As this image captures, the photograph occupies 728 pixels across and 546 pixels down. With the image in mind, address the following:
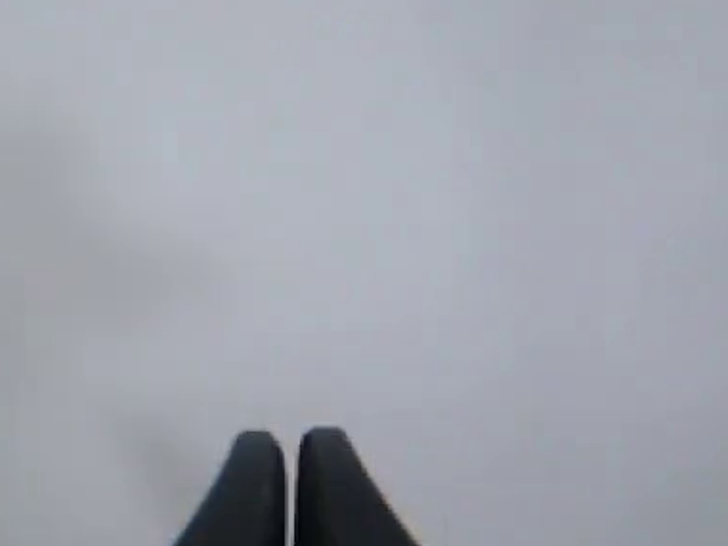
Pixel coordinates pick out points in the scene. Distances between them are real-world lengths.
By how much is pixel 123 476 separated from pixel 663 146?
35.1cm

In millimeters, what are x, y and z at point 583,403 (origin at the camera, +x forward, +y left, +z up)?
(511, -115, -69)

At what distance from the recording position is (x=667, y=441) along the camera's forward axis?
20.17 inches

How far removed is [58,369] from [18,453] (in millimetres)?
63

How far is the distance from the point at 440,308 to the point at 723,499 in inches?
7.02

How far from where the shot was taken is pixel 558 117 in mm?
471

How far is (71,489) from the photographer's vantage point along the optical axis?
0.561m

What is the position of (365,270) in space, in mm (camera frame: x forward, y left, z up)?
(503, -1, 2)

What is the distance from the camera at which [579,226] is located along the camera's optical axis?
0.485 m

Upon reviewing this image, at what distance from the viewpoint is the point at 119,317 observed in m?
0.527

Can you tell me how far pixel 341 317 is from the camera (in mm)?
512

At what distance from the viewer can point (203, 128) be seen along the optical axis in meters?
0.490

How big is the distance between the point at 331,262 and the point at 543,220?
0.112 meters

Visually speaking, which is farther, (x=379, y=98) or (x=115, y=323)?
(x=115, y=323)

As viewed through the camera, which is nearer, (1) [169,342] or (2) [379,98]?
(2) [379,98]

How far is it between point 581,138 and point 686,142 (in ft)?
0.160

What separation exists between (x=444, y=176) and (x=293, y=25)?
0.355 ft

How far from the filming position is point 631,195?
47.9 cm

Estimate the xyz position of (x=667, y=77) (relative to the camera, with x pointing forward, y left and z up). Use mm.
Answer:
(460, -144, 94)

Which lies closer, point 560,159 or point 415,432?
point 560,159

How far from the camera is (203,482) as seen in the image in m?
0.550
